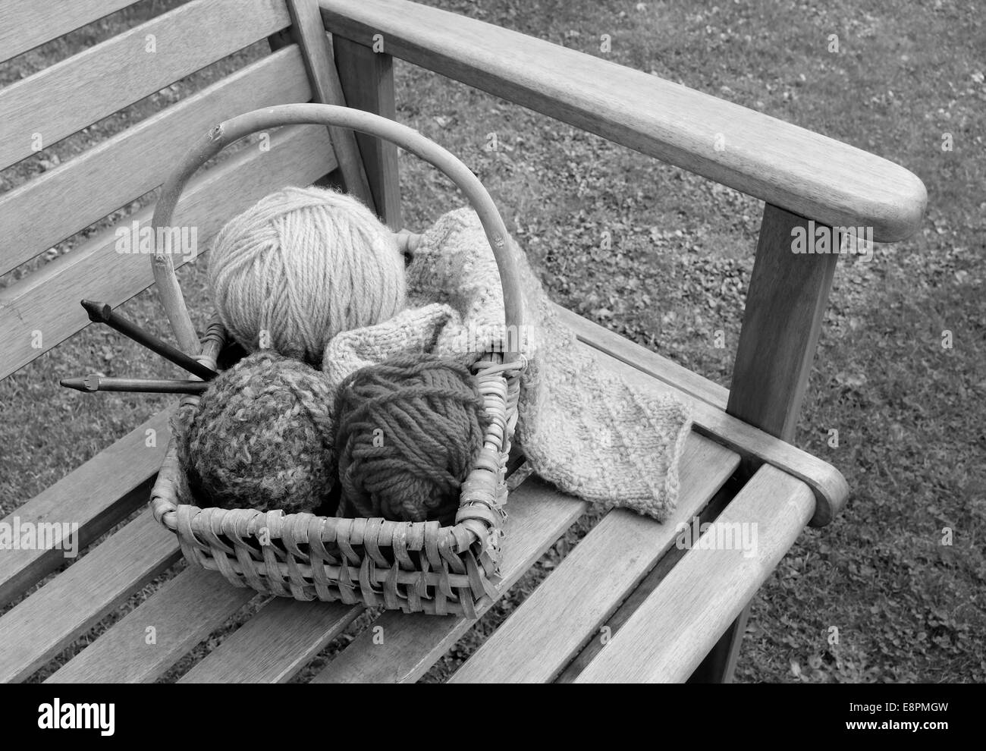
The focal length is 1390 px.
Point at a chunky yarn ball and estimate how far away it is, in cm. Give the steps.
Location: (305, 272)
Opposite edges: (212, 288), (401, 254)
Span in the image = √((401 - 212)² + (288 - 254)²) = 192 px
Physical span ≈ 14.4 cm
Depth = focal length × physical span / span in the image = 1390 × 14.4 / 192 = 104.2 cm
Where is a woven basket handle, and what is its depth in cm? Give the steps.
Location: (349, 122)
Opposite edges: (163, 193), (494, 205)
Span in the image = √((494 - 163)² + (205 - 193)²) = 331 px
Physical span ≈ 23.7 cm
Depth = focal length × physical span / span in the image = 1390 × 23.7 / 331 = 99.5 cm
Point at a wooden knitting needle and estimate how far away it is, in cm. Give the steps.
Location: (135, 384)
Opposite edges: (60, 382), (208, 386)
Span in the image = √((208 - 60)² + (386 - 382)²) = 148 px
Physical span ≈ 10.3 cm
Depth = focal length × physical span / span in the image = 1390 × 10.3 / 148 = 96.7 cm
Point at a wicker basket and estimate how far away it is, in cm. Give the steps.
Location: (351, 542)
Opposite edges: (308, 105), (371, 605)
Span in the image = √((371 - 308)² + (605 - 105)²) = 504 px
Physical span ≈ 34.7 cm
Depth = focal length × physical span / span in the image = 1390 × 34.7 / 504 = 95.7 cm
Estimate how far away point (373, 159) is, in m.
1.315
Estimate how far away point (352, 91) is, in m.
1.274
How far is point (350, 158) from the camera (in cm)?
131.1
